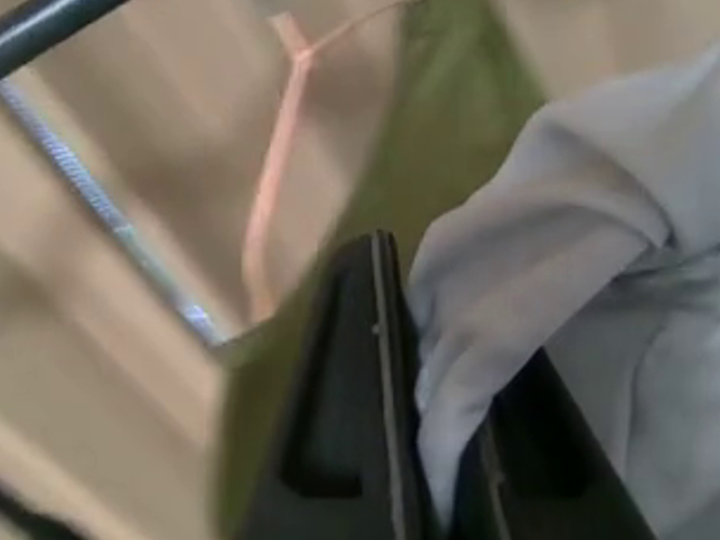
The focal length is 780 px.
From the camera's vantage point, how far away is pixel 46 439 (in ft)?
2.507

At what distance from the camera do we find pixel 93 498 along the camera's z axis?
2.681 feet

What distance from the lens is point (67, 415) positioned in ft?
2.541

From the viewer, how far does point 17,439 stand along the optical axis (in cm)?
74.1

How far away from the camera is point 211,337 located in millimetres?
767
